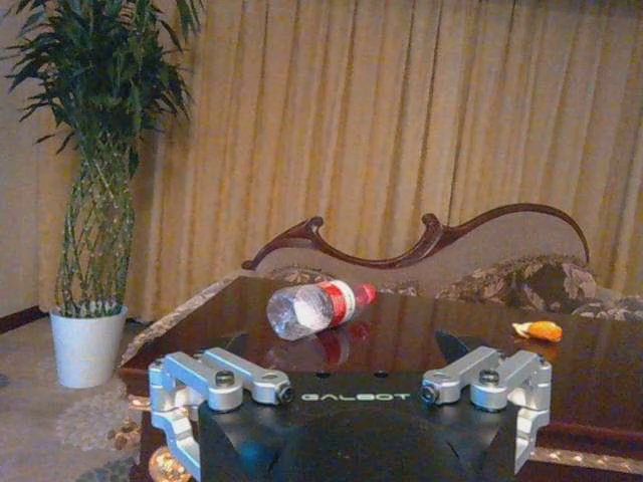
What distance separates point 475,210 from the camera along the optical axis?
2.447m

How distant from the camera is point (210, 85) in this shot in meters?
2.383

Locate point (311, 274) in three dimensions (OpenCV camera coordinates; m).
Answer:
(-0.052, 0.127, 1.738)

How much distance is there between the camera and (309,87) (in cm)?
237.2

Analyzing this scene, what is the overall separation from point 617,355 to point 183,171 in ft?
7.709

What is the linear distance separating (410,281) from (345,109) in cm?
116.1

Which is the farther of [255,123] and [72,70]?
[255,123]

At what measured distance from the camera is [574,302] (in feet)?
5.342

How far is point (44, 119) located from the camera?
7.769 feet

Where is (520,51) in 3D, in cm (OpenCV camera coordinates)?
(118.1, -116.5, 235.4)

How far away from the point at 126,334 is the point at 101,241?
0.732 metres

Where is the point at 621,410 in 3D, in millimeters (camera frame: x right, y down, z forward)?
(304, 168, 401)

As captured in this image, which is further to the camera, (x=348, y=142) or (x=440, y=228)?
(x=348, y=142)

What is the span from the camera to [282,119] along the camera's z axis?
240.3 centimetres

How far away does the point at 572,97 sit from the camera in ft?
7.771

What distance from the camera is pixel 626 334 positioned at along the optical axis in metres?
0.675

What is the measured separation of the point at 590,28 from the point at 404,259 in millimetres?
1842

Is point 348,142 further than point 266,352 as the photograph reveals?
Yes

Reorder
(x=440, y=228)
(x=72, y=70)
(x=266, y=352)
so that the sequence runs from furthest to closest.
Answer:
(x=440, y=228) > (x=72, y=70) > (x=266, y=352)

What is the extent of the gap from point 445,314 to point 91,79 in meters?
1.719

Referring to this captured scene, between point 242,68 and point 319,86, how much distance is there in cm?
47.9

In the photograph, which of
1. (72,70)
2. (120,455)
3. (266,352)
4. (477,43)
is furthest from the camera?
(477,43)

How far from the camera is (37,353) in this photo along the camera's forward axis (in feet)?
6.814
